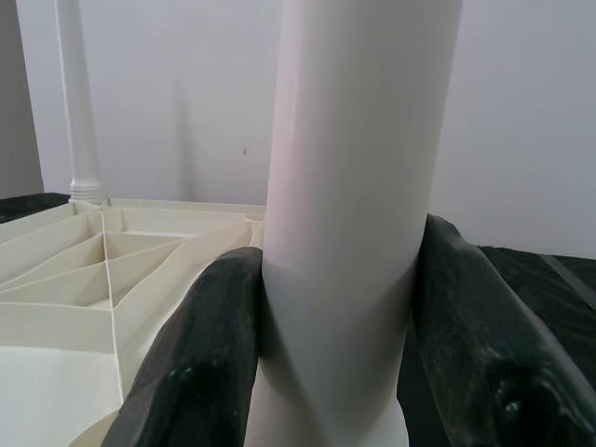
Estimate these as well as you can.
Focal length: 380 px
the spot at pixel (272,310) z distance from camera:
7.9 centimeters
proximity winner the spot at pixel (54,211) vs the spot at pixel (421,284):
the spot at pixel (421,284)
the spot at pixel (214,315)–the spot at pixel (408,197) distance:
4.1 centimeters
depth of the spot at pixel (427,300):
7.4 centimeters
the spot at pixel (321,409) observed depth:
8.0 centimeters
